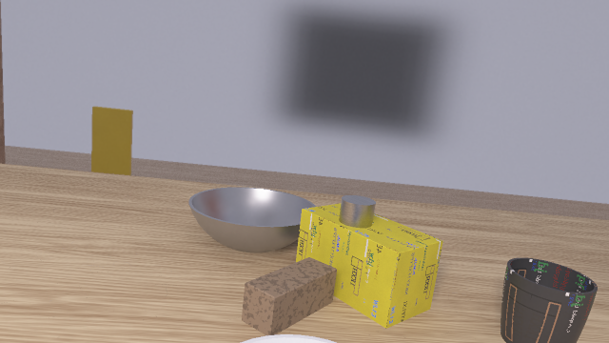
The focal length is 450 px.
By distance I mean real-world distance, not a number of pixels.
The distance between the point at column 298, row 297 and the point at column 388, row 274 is 7 centimetres.
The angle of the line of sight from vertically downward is 78°.
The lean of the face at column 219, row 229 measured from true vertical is 28°.
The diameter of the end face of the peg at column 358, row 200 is 3 centimetres.
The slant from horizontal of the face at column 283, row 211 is 54°.
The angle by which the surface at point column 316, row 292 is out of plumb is 0°.
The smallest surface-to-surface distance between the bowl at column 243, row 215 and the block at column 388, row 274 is 1 centimetre.
